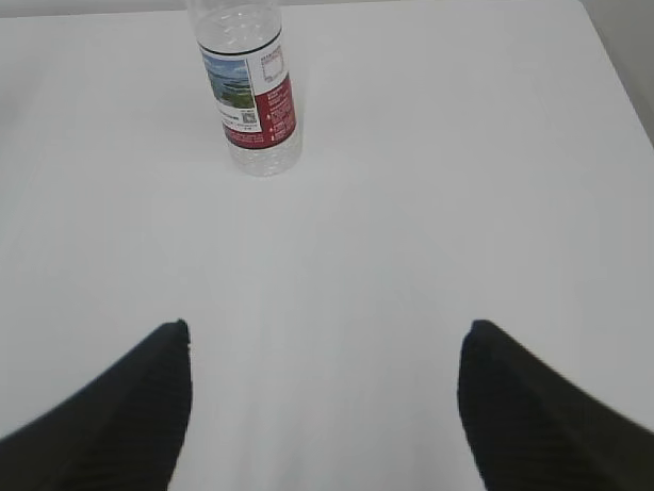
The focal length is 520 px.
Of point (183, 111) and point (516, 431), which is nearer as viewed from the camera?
point (516, 431)

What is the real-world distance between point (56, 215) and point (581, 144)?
43.7cm

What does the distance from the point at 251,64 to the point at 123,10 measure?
14.10 inches

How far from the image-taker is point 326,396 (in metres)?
0.33

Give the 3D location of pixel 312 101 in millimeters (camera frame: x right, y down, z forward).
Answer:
(-14, -135, 488)

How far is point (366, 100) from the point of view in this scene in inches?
19.13

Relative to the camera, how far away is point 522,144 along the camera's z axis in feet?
1.46

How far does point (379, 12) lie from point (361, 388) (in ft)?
1.37

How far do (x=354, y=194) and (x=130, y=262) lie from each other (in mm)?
180

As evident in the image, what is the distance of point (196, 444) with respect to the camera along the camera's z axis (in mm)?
315

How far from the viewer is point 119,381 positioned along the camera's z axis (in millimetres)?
88

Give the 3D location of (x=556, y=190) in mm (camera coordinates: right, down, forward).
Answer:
(181, -44, 413)

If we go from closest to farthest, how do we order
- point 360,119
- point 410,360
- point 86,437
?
point 86,437, point 410,360, point 360,119

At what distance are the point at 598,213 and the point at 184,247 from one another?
0.32 m

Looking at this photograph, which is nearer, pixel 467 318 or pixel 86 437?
pixel 86 437

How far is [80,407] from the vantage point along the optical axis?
0.08 m

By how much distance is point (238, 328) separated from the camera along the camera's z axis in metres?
0.36

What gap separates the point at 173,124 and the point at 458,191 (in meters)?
0.27

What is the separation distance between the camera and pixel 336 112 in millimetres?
478

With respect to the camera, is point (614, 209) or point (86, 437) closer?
point (86, 437)

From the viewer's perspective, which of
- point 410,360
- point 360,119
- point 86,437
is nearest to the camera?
point 86,437

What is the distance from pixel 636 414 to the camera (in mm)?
313

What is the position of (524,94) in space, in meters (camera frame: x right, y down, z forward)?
(0.182, -0.139, 0.480)
